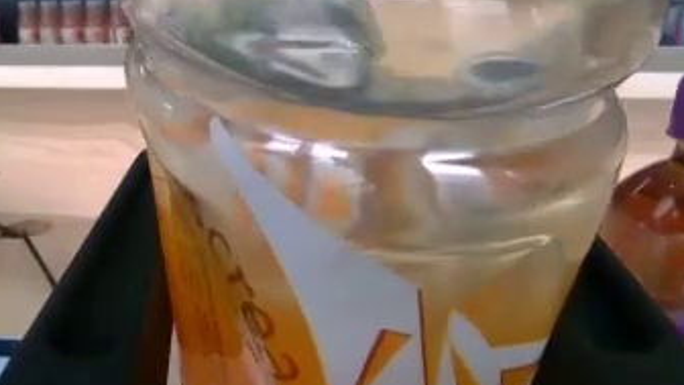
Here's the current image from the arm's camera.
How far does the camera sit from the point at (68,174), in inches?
25.6 in

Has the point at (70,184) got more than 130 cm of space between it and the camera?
no

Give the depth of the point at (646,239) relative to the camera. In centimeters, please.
20.7 cm

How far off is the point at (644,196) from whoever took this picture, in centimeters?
21.3 cm

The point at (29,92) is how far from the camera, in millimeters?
621 mm

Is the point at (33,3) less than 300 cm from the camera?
yes

